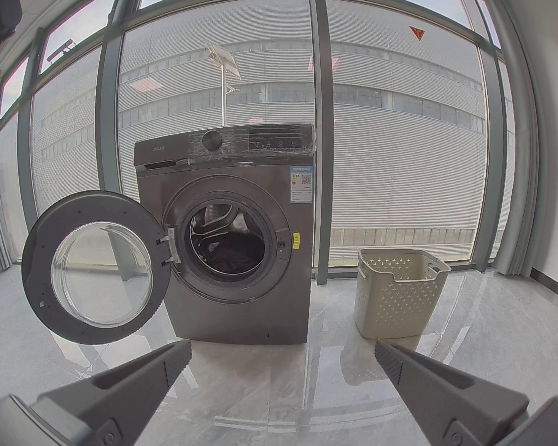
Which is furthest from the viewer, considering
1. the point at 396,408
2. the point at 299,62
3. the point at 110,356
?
the point at 299,62

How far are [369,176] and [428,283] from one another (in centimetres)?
74.0

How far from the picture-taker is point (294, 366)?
0.637 metres

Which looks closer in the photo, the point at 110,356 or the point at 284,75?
the point at 110,356

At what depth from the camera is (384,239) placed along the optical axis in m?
1.290

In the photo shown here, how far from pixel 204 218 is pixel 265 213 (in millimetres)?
227

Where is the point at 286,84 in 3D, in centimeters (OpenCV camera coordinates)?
(4.6, -85.4, 108.8)

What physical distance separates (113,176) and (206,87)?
2.934 ft

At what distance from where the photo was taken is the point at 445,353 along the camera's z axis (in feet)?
1.903

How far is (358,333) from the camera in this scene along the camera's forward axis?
788 millimetres

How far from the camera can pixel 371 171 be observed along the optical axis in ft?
3.800

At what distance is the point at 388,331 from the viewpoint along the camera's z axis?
28.12 inches

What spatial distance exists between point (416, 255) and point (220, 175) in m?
0.957

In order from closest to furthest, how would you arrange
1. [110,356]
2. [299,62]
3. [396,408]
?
1. [396,408]
2. [110,356]
3. [299,62]

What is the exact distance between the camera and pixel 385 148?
3.673 feet

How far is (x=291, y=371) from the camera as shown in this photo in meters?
0.618

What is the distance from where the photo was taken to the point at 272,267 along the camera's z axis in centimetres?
65.5

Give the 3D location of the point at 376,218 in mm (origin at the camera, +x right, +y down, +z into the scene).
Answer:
(649, -38, 1247)

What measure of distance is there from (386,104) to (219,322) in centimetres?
148.7

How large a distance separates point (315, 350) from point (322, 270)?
0.561 m

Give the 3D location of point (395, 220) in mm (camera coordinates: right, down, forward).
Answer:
(805, -30, 1253)

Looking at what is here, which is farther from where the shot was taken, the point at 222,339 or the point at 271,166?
the point at 222,339

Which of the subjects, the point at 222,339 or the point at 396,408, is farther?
the point at 222,339
